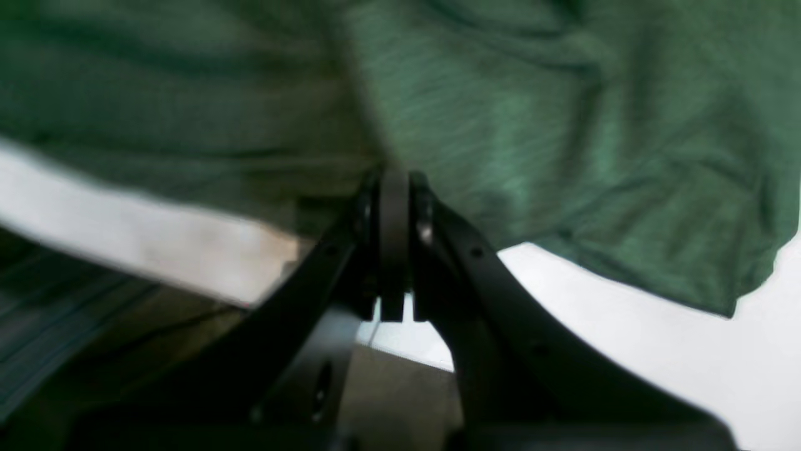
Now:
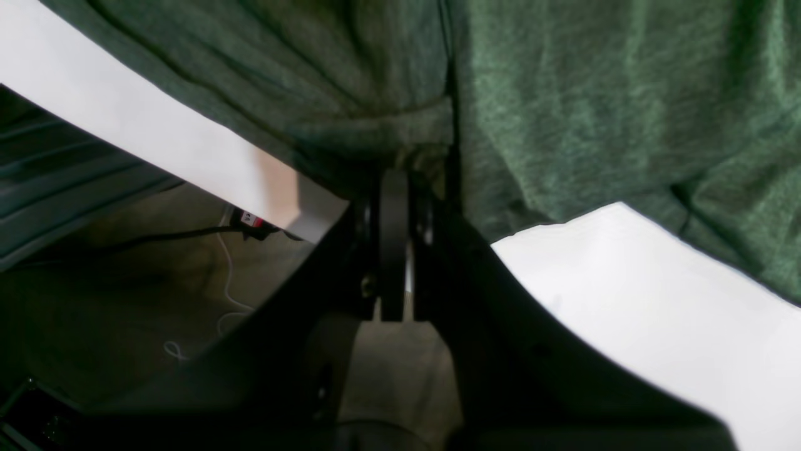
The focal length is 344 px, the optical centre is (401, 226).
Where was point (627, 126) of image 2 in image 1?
[507, 205]
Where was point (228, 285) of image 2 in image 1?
hidden
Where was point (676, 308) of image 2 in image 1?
[602, 325]
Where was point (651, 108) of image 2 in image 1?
[519, 191]
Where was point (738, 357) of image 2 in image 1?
[669, 358]
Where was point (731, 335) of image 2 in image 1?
[655, 340]
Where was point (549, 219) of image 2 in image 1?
hidden
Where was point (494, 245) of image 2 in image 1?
hidden
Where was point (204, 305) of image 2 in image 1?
hidden
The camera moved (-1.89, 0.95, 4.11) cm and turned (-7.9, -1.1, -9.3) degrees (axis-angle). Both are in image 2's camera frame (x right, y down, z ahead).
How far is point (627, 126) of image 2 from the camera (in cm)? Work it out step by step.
Match in image 1: (507, 205)
Lens distortion: small
Without the rotation = (507, 205) rotated by (7.9, 1.1, 9.3) degrees = (522, 175)
Parallax in x = 522 - 627 = -105 px
Pixels from centre = 522 - 401 = 121 px
Depth = (focal length × move right - pixels from centre × move ahead) / parallax = (344 × (-1.89) - 121 × 4.11) / (-105) = (-650.16 - 497.31) / (-105) = -1147.47 / (-105) = 10.9 cm
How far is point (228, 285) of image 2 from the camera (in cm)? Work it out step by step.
Match in image 1: hidden, so can't triangulate
Depth by eye ≈ 102.5 cm
